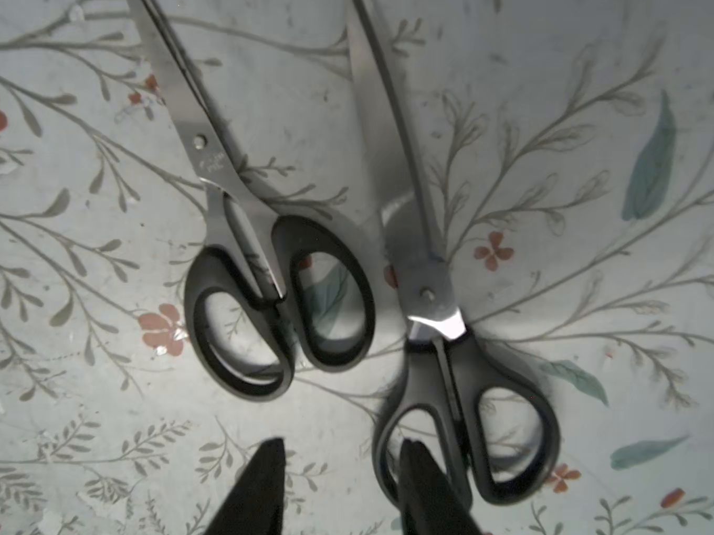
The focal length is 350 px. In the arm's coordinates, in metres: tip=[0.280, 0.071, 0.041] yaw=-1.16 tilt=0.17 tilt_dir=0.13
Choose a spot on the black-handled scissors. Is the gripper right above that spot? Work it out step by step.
Black-handled scissors: at (289, 236)
Going straight down, the gripper lands at: (344, 377)
Gap right in the picture ≈ -0.017 m
Gap up in the picture ≈ 0.051 m
Picture right, in the arm's axes = (cos(yaw), sin(yaw)) = (cos(-1.16), sin(-1.16)) = (0.399, -0.917)
Picture up, in the arm's axes = (-sin(yaw), cos(yaw)) = (0.917, 0.399)
Move = gap right × picture right + gap up × picture up = -0.017 × (0.399, -0.917) + 0.051 × (0.917, 0.399) = (0.040, 0.036) m
Target = tip + move = (0.280, 0.071) + (0.040, 0.036) = (0.320, 0.107) m
Distance to move = √(0.040² + 0.036²) = 0.054 m
Lined up (within 0.02 m)? 0.054 ≥ 0.02, so no
